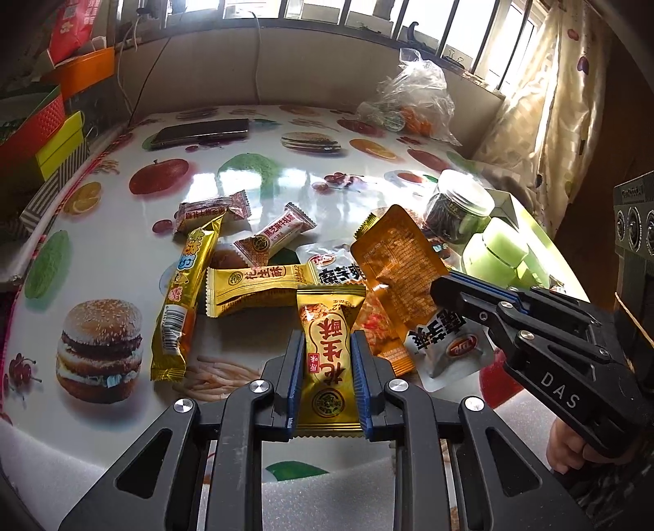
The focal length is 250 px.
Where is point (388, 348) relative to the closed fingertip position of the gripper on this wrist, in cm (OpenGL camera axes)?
(4.4, -1.6, -3.2)

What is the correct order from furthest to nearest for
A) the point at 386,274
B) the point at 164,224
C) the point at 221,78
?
the point at 221,78 → the point at 164,224 → the point at 386,274

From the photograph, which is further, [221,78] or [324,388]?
[221,78]

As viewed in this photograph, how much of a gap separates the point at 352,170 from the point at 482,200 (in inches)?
6.67

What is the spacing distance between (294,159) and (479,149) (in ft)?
2.254

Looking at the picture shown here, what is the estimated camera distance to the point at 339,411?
0.094m

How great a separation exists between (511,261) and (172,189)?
1.143 ft

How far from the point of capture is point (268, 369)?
0.091 m

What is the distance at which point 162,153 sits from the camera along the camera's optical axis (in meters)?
0.276

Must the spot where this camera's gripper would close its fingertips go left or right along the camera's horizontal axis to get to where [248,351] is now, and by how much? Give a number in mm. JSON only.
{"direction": "left", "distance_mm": 49}

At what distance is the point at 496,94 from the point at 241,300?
936 millimetres

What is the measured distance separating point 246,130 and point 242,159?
86 millimetres

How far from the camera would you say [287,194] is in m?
0.253

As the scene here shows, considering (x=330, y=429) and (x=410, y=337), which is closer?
(x=330, y=429)

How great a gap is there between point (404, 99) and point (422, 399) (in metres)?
0.552

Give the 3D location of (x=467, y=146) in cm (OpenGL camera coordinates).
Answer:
(48.1, 43.2, -66.8)

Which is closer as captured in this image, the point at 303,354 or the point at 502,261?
the point at 303,354

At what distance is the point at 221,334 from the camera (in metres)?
0.154

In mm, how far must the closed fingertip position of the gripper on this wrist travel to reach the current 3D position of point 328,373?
29

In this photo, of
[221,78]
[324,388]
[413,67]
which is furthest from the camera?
[221,78]

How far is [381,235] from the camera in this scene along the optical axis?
0.558 feet

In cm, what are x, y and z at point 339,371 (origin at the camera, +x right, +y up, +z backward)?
(0.6, -4.2, -10.3)

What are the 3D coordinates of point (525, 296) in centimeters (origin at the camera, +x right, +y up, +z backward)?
(11.9, -1.3, -11.5)

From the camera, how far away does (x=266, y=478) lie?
4.14 inches

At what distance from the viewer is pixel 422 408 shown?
0.214 feet

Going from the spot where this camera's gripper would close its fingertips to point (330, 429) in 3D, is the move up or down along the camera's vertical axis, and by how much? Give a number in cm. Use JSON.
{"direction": "down", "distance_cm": 3.0}

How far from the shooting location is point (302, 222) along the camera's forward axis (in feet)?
0.688
